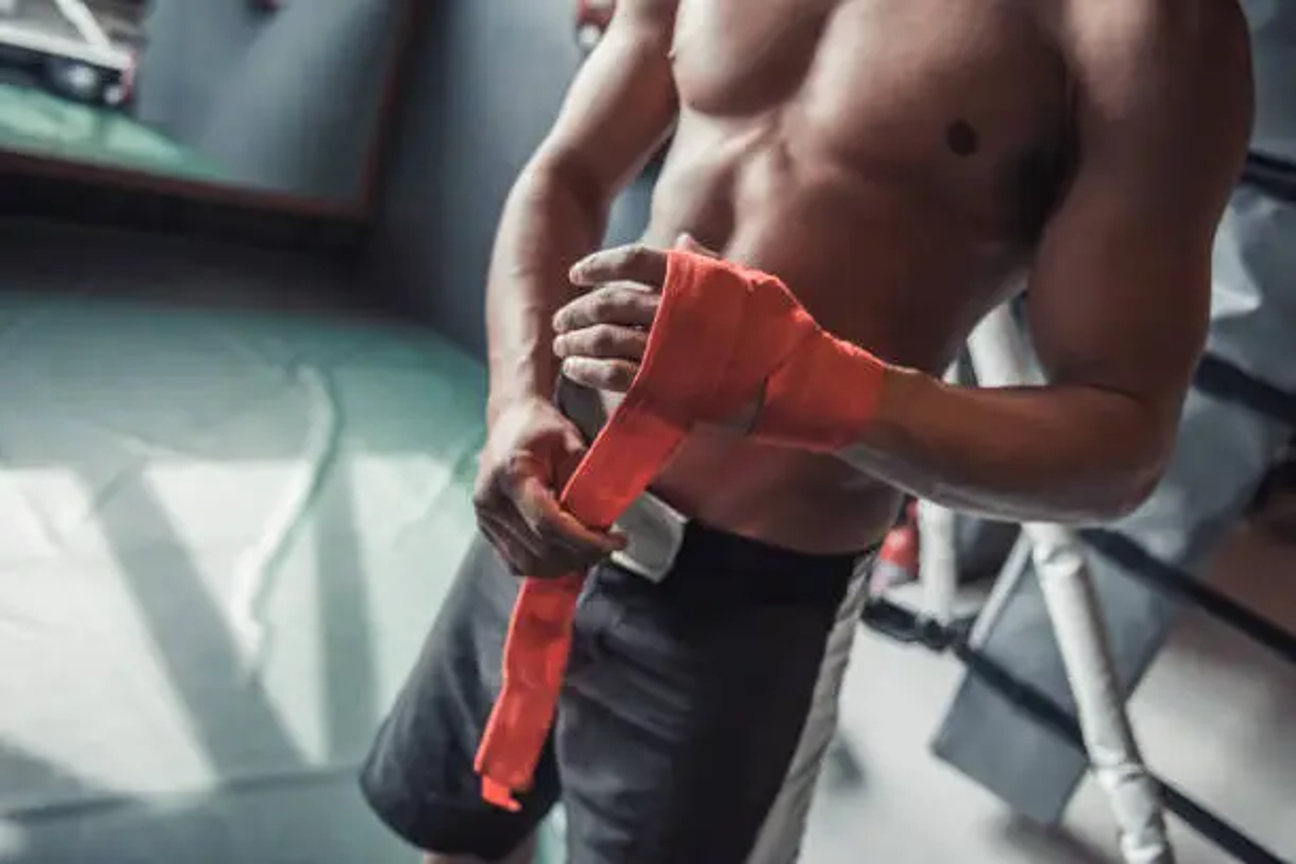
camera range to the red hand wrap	6 feet
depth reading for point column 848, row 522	7 feet
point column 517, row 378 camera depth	7 feet
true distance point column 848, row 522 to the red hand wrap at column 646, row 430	1 foot
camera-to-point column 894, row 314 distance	6 feet
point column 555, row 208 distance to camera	7 feet
